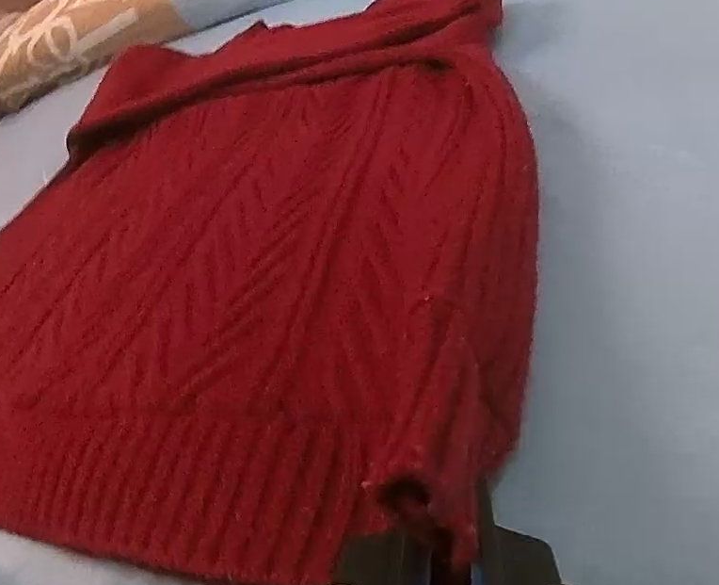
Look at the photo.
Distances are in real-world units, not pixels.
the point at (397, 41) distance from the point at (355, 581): 37 cm
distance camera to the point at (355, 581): 8 cm
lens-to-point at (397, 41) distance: 38 cm
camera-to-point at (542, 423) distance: 15 cm
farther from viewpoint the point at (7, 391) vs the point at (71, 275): The point at (71, 275)
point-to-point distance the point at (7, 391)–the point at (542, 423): 23 cm
